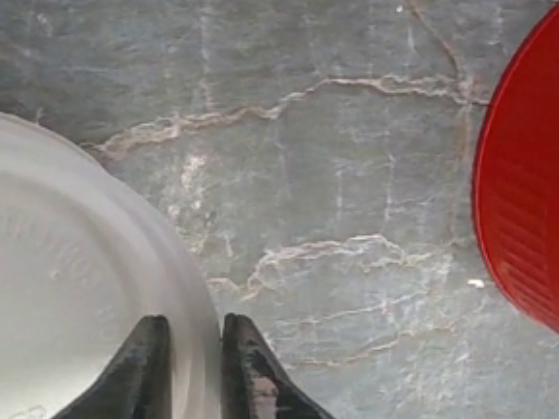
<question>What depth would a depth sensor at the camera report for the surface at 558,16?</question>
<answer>approx. 206 mm</answer>
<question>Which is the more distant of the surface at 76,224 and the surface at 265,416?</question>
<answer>the surface at 76,224</answer>
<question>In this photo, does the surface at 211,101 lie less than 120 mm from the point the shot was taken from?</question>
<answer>no</answer>
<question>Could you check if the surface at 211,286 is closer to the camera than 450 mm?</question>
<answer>yes</answer>
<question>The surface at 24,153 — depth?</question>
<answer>approx. 150 mm</answer>
